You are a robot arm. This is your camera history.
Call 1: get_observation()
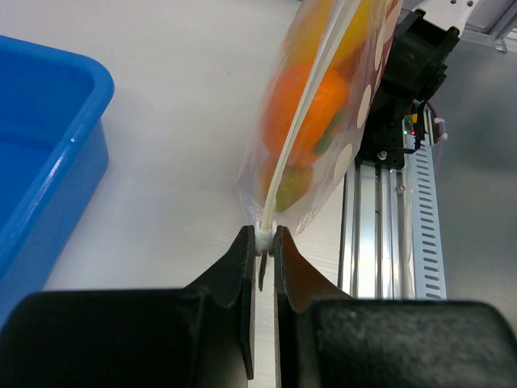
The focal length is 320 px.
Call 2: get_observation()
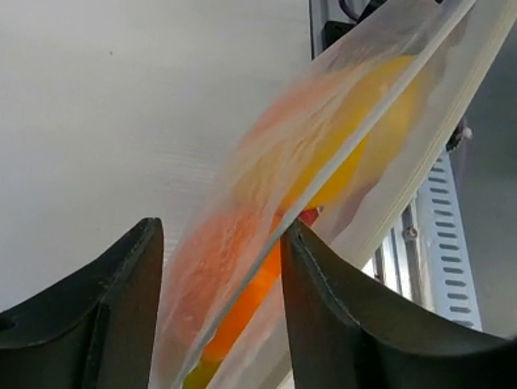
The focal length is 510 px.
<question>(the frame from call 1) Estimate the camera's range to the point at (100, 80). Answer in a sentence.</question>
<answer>In camera coordinates, the point at (100, 80) has a depth of 29.7 cm.</answer>
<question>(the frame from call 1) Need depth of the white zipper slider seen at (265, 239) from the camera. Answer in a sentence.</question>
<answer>The photo places the white zipper slider seen at (265, 239) at a depth of 13.4 cm.</answer>
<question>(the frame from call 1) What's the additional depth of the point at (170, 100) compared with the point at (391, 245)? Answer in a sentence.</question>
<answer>The difference in camera distance, the point at (170, 100) minus the point at (391, 245), is 6.3 cm.</answer>
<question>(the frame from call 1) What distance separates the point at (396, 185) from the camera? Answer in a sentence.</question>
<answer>Seen from the camera, the point at (396, 185) lies at a depth of 43.4 cm.</answer>
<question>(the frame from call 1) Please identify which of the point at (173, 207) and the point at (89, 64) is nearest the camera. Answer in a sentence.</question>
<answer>Of the point at (89, 64) and the point at (173, 207), the one nearer the lens is the point at (89, 64).</answer>
